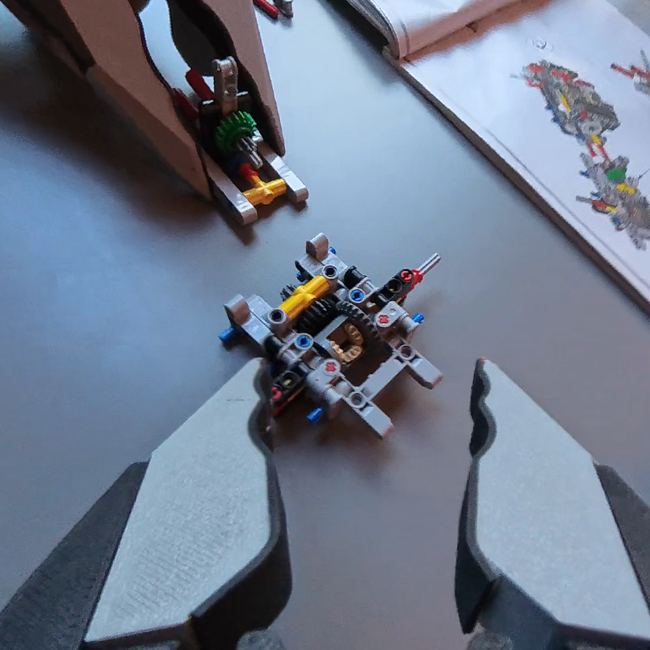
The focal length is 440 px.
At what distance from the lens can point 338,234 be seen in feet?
0.809

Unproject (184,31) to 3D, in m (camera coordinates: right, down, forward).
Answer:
(-0.066, -0.140, 0.260)

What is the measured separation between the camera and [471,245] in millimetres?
252

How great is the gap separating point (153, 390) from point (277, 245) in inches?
3.69

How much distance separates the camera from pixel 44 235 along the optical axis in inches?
9.03

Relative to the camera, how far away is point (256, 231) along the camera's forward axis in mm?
243

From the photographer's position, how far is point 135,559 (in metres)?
0.069

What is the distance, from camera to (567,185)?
0.274m

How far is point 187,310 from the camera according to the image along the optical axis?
0.218 m

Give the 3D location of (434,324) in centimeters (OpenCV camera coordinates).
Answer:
(5.7, 0.2, 22.6)

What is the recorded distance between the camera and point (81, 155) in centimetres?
25.3

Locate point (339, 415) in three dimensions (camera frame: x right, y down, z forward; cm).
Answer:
(0.7, 4.3, 19.9)

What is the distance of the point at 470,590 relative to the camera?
6.5cm

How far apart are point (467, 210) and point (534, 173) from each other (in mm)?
52

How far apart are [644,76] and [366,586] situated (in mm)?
388
